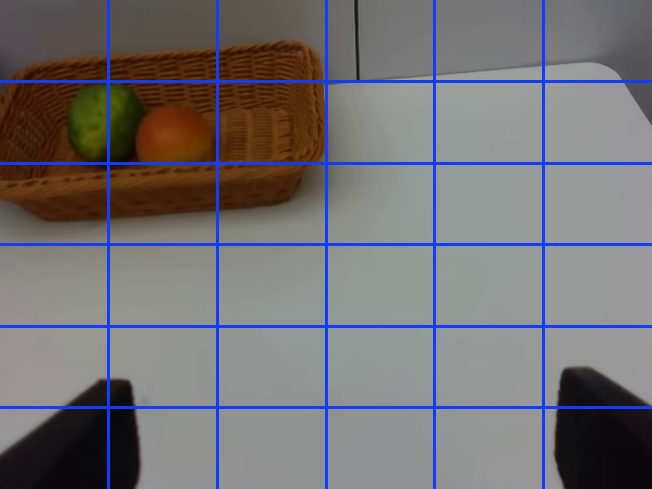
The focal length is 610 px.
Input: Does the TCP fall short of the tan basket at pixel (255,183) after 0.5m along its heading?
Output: no
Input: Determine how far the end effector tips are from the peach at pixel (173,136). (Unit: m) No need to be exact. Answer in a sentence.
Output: The distance separating the peach at pixel (173,136) from the fingertips is 0.42m.
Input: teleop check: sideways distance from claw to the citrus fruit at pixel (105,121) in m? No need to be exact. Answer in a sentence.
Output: The lateral shift required before the jaws line up with the citrus fruit at pixel (105,121) is 0.18m to the left.
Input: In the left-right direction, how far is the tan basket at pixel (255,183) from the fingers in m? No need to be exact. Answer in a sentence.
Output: Taken left-right from the claw, the tan basket at pixel (255,183) is located 0.06m to the left.
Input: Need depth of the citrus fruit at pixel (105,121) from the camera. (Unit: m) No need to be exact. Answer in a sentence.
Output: The citrus fruit at pixel (105,121) has a depth from the camera of 0.51m.
